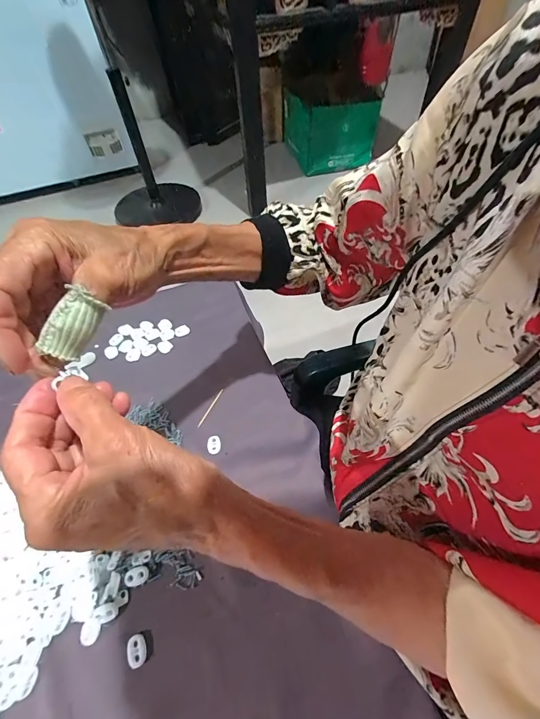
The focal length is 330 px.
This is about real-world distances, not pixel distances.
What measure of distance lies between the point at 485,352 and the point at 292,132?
2.038 m

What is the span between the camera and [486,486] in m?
0.212

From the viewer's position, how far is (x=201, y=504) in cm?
15.3

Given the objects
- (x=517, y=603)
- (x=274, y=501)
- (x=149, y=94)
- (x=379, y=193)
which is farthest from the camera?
(x=149, y=94)

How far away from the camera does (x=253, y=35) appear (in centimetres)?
129.0

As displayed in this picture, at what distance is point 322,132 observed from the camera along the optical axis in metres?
1.592

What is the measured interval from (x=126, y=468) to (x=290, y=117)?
2.163m

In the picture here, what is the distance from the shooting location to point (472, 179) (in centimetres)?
21.7

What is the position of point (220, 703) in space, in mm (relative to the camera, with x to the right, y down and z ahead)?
(-41, 285, 275)

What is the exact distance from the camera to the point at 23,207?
5.528 feet

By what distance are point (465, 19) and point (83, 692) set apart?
2.005 meters

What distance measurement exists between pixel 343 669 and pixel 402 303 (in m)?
0.326

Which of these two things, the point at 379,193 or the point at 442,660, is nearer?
the point at 442,660

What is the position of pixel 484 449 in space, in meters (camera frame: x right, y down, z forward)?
(0.132, 0.056, 0.204)

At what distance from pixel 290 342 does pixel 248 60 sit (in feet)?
4.128

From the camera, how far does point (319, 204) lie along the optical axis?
0.334 m

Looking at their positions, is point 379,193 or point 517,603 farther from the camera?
point 379,193

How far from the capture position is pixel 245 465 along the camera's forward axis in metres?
0.387

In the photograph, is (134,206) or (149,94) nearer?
(134,206)

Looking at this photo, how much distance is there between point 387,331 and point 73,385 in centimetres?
26.8

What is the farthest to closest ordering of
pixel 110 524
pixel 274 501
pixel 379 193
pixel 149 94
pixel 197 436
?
pixel 149 94
pixel 197 436
pixel 274 501
pixel 379 193
pixel 110 524

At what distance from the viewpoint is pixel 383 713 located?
0.266 meters

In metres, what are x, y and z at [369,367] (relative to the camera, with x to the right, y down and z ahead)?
(0.105, 0.009, 0.350)
